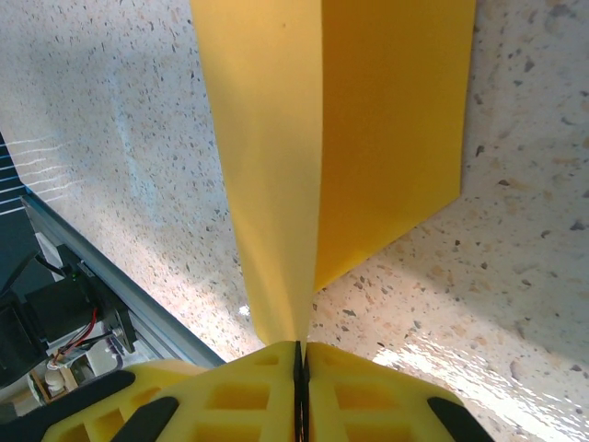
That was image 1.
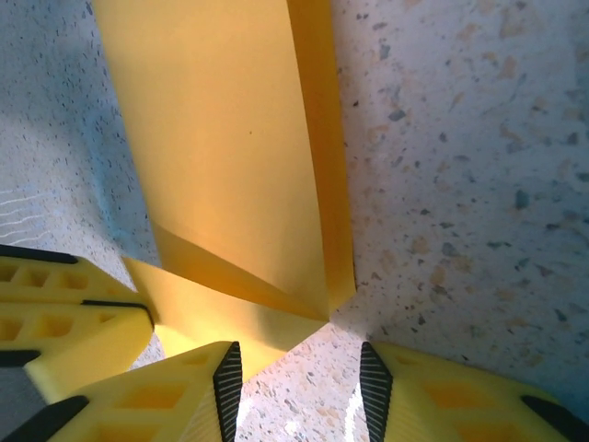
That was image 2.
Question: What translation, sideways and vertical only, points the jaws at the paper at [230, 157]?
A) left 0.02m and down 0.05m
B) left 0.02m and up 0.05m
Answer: B

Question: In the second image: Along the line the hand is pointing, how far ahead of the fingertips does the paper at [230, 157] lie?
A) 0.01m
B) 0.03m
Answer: B

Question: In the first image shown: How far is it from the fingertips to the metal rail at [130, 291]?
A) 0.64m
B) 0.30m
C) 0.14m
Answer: B

